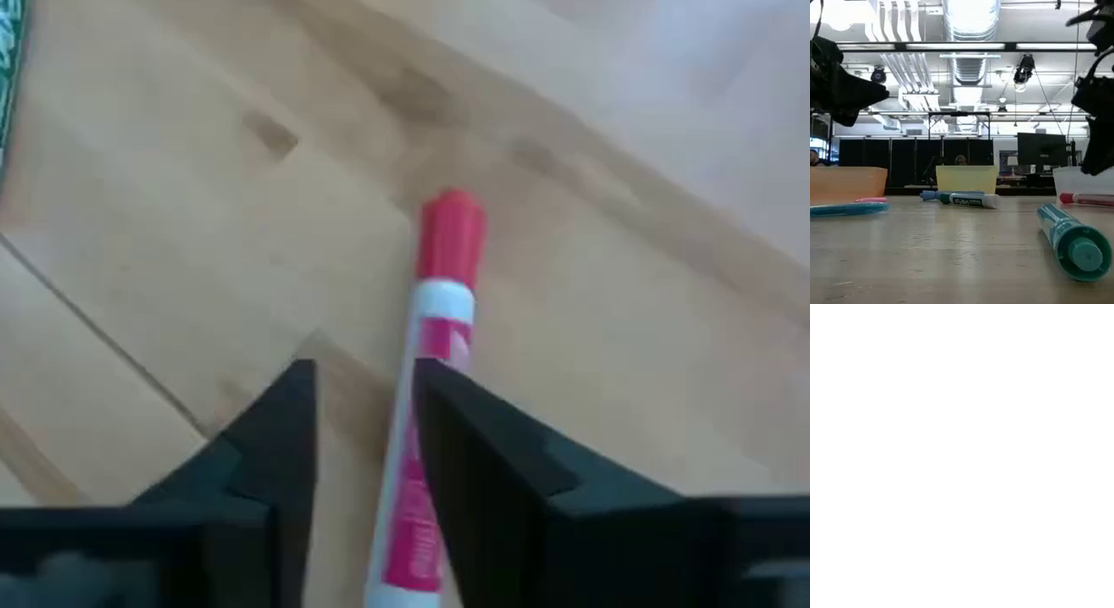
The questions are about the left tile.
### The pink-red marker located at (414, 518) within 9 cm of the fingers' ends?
yes

